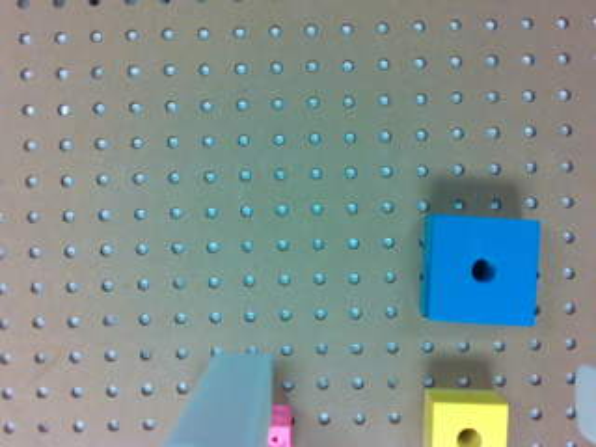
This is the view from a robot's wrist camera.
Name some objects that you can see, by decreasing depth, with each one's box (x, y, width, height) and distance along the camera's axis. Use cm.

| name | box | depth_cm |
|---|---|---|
| blue cube block | [421, 214, 119, 112] | 39.8 |
| pink block | [268, 406, 24, 41] | 38.7 |
| yellow cube block | [423, 389, 85, 58] | 38.6 |

